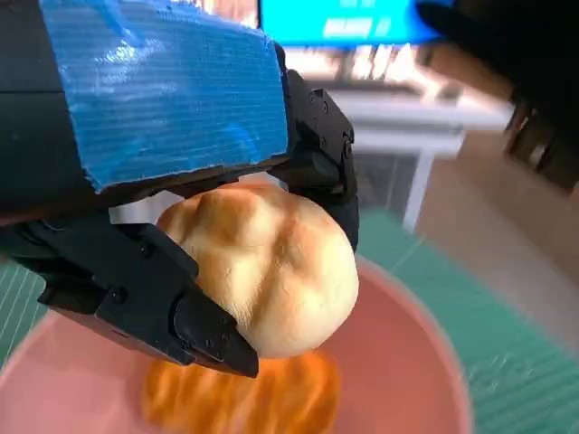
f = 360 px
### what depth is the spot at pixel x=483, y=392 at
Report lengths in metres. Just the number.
0.253

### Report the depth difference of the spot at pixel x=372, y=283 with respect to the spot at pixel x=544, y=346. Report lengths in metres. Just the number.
-0.073

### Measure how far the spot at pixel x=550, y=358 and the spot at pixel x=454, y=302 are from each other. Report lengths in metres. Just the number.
0.083

